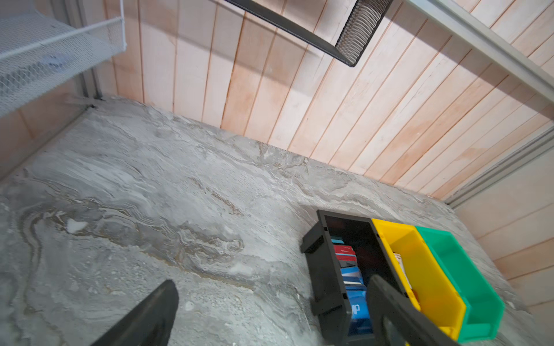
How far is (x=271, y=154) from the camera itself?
51.3 centimetres

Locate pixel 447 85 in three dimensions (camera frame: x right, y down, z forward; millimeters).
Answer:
(440, -218, 484)

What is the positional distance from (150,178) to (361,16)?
0.459 metres

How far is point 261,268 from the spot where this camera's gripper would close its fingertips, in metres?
0.233

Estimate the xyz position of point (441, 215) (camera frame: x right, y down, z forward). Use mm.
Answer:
(572, 115, 650)

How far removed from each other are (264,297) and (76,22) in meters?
0.535

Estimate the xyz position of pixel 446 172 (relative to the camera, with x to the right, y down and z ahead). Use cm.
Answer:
(61.5, -2.0, 67.7)

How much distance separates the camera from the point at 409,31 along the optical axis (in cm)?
40.7

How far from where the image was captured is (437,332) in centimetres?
6.1

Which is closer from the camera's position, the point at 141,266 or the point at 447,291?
the point at 141,266

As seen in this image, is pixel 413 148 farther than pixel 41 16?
Yes

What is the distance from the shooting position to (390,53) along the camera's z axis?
1.418 feet

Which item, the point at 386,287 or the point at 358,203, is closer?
the point at 386,287

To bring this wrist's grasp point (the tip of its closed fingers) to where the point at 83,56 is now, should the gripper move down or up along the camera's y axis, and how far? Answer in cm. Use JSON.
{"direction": "up", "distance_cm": 20.4}

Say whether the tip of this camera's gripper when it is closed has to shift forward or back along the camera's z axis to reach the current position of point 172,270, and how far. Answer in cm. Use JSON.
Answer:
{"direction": "forward", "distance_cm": 17.0}

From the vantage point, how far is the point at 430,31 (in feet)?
1.344

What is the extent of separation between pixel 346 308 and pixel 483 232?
782mm

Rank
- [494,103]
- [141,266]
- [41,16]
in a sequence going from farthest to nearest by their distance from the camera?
[494,103] → [41,16] → [141,266]

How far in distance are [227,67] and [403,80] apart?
0.423 metres

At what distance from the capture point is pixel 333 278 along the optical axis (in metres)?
0.269

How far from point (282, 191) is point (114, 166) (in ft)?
1.035

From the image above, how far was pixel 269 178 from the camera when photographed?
0.450m

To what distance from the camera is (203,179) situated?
14.99 inches

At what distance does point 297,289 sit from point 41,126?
0.534 metres

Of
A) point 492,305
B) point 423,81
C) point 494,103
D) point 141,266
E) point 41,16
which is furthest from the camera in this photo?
point 494,103

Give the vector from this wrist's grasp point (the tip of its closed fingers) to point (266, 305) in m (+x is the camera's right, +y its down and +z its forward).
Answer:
(-0.006, 0.120, 0.185)

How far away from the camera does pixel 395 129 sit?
21.97 inches
